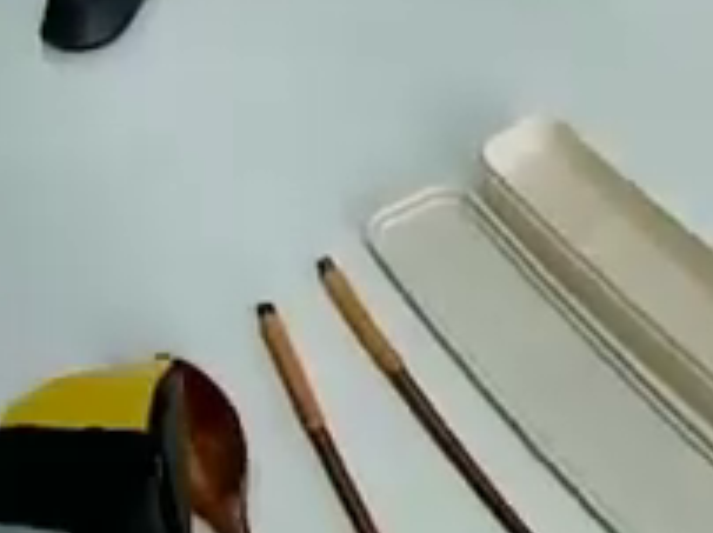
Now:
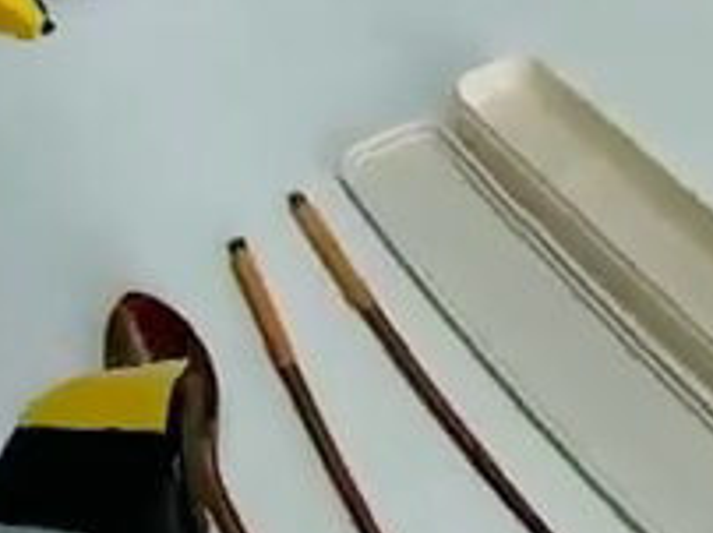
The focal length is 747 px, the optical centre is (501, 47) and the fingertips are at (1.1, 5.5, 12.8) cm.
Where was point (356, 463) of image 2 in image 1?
[386, 525]
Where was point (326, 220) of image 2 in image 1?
[354, 286]
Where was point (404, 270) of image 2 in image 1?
[432, 335]
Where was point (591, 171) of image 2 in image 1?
[616, 234]
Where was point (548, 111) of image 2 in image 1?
[574, 174]
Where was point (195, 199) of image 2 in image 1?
[223, 261]
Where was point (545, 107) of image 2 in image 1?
[571, 171]
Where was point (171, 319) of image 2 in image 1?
[202, 383]
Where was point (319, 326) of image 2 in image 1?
[348, 391]
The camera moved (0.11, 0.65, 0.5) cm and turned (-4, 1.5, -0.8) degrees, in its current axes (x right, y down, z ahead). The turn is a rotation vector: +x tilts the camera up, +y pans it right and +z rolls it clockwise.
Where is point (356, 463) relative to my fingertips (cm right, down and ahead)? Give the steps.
Match in image 1: (386, 525)
Lens distortion: too large to triangulate
Depth ≈ 22.6 cm
Right of the camera ≈ -5.0 cm
Down from the camera ≈ 14.4 cm
Offset = (right, down, depth) − fingertips = (-5.0, 14.4, 22.6) − (1.1, 5.5, 12.8) = (-6.1, 8.9, 9.8) cm
Would the fingertips close on that exact spot? no
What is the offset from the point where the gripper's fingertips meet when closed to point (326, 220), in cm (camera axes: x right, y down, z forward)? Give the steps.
Match in image 1: (354, 286)
Lens distortion: small
With the camera's turn undone = (354, 286) rotated by (4, -1.5, 0.8) degrees = (334, 229)
Parallax in y = 229 − 220 = 9 px, too small to triangulate
Depth ≈ 30.7 cm
Right of the camera ≈ -7.5 cm
Down from the camera ≈ 7.4 cm
Offset = (right, down, depth) − fingertips = (-7.5, 7.4, 30.7) − (1.1, 5.5, 12.8) = (-8.6, 1.9, 17.9) cm
Would the fingertips close on that exact spot? no
